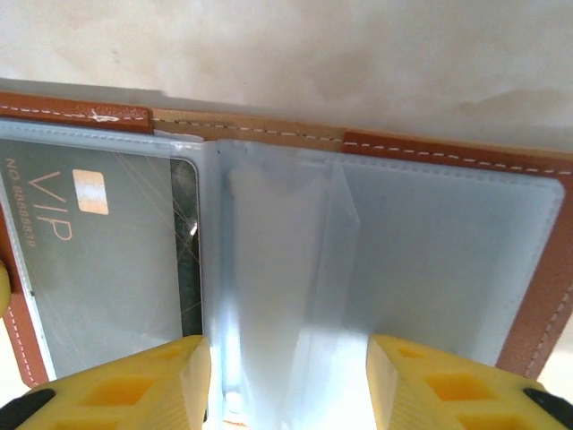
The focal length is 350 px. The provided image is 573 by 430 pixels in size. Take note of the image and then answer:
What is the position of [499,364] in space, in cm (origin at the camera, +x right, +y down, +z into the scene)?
(5.7, 3.9, 9.4)

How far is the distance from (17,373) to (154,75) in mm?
125

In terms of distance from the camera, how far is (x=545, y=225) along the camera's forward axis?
0.078 m

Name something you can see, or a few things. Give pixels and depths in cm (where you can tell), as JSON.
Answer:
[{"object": "dark credit card", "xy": [98, 260], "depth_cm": 9.7}, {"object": "loose clear sleeves", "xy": [295, 251]}]

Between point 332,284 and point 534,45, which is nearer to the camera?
point 534,45

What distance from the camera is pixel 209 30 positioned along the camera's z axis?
2.96 inches

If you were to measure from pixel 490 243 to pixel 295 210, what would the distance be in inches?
1.81

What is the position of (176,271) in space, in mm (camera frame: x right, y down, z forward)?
(-29, 14, 94)

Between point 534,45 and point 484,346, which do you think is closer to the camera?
point 534,45

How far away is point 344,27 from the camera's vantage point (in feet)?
0.235

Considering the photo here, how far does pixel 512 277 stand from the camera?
0.275ft

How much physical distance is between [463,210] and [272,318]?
56 mm

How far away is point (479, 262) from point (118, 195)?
3.55 inches

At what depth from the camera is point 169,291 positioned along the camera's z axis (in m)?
0.097

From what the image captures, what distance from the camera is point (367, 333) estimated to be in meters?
0.095

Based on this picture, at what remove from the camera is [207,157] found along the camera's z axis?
81 mm

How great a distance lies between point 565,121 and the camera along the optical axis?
7.3 cm
